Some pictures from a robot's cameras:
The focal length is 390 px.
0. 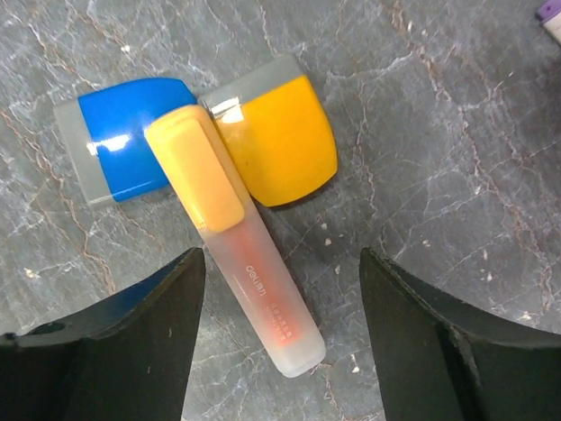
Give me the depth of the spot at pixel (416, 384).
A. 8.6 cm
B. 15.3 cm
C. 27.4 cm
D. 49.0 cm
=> A
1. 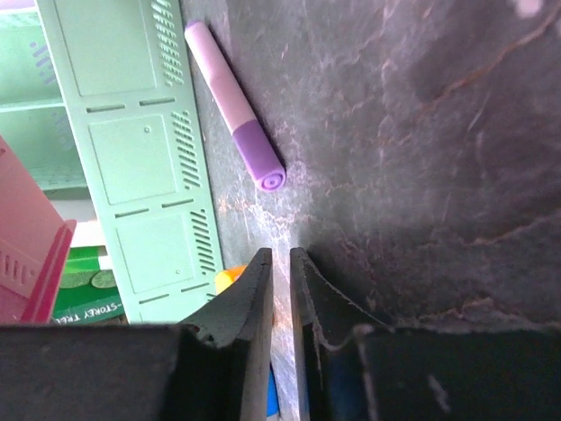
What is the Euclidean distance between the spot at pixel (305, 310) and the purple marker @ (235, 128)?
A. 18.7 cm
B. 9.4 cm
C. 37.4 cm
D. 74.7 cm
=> B
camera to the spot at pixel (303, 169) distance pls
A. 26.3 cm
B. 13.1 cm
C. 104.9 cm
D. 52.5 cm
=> B
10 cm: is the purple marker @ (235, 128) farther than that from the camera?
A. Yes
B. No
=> A
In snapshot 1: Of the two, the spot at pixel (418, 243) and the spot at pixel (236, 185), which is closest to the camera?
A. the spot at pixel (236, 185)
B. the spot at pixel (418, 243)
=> B
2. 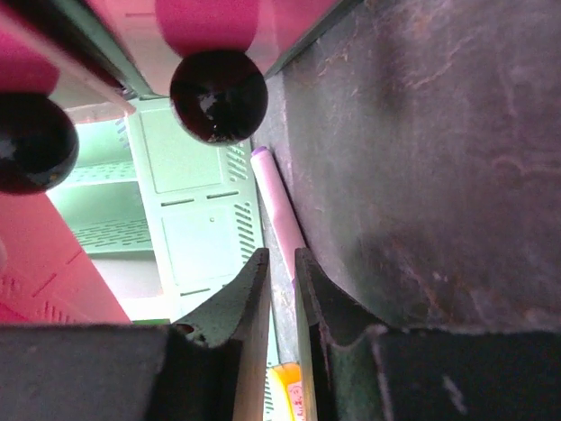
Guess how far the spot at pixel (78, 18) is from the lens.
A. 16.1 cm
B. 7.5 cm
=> B
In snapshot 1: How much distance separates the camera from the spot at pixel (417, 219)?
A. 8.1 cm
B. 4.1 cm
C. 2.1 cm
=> A
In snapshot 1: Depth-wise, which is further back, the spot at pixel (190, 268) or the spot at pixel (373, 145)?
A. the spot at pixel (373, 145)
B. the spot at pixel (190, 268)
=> B
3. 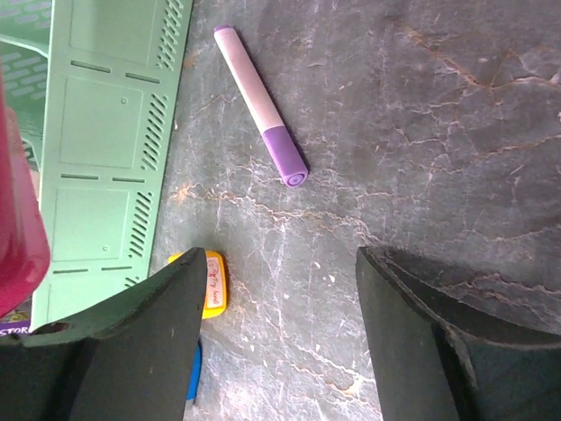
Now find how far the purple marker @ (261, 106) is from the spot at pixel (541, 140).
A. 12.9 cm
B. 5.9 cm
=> A
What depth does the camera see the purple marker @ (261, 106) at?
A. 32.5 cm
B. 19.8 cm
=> B
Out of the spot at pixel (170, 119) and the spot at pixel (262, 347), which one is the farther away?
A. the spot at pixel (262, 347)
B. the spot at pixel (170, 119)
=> B
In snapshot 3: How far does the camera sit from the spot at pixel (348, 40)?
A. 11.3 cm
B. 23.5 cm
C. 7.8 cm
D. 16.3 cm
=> D
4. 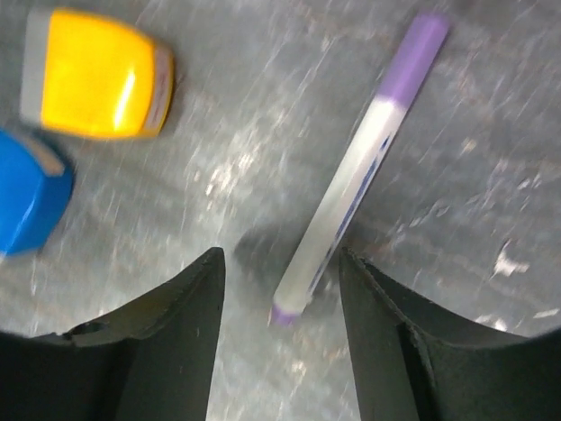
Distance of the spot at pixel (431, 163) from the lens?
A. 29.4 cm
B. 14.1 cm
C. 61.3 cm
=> B
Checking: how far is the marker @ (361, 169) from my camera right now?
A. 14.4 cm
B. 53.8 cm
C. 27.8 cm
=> A
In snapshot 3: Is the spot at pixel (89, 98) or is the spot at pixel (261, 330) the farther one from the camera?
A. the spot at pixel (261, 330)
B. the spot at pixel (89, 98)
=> B
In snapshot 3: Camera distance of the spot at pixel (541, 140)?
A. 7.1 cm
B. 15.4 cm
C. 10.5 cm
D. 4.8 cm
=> C
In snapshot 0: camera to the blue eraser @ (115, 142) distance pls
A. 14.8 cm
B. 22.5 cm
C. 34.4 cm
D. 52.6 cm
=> A
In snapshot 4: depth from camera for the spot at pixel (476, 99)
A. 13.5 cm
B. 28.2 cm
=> A
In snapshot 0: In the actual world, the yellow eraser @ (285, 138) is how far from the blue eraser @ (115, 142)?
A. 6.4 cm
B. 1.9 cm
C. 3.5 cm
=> A
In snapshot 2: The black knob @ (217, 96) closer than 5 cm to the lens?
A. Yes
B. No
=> B
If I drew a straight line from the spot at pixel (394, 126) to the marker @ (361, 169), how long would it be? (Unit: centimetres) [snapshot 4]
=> 1.9 cm
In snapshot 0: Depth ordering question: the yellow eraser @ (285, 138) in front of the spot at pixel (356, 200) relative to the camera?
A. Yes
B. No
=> A
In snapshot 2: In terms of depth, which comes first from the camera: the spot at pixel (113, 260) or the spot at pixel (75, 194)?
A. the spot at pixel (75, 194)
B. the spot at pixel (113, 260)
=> B
